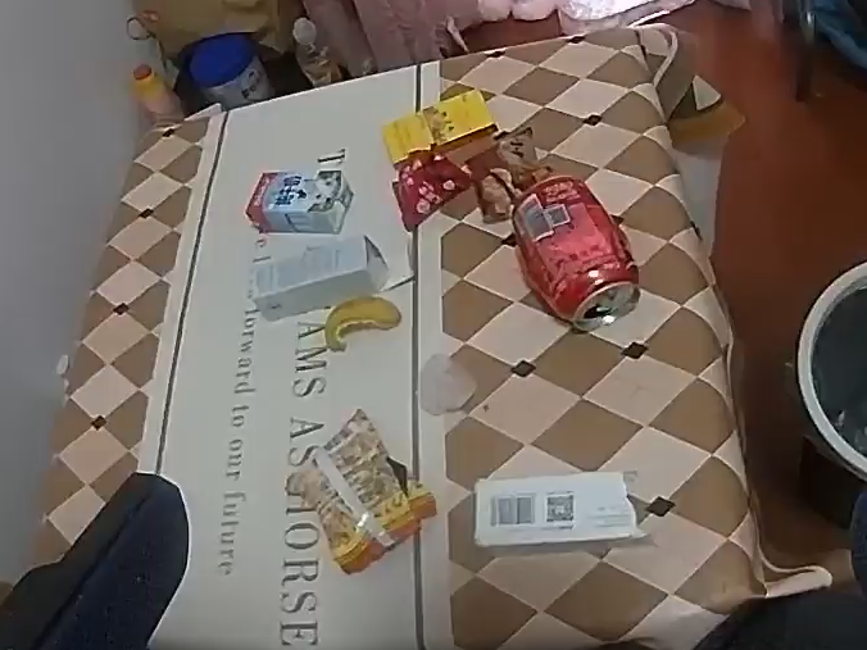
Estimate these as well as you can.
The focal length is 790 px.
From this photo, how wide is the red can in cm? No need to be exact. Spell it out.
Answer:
Eight centimetres
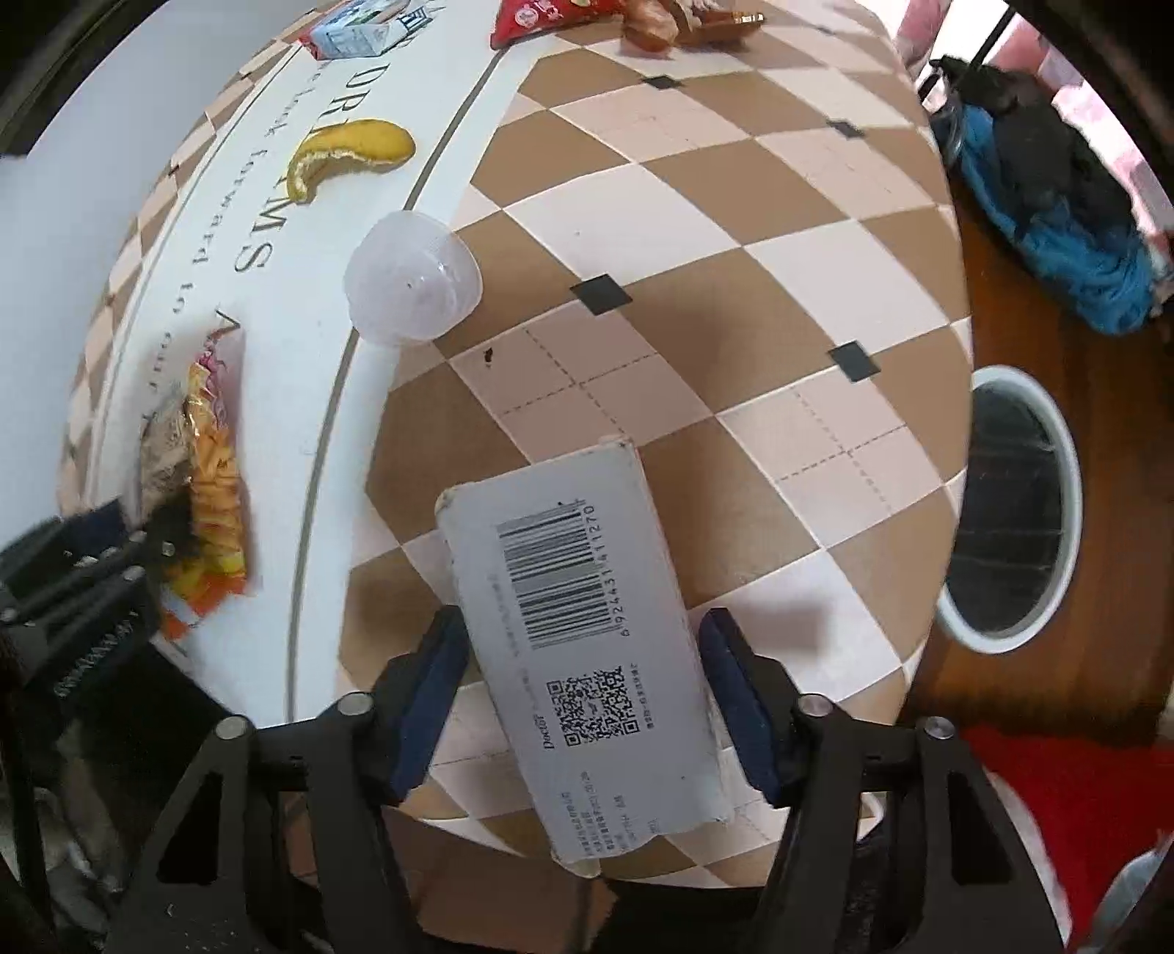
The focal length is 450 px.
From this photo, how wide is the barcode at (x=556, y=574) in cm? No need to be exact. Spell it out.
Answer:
Two centimetres
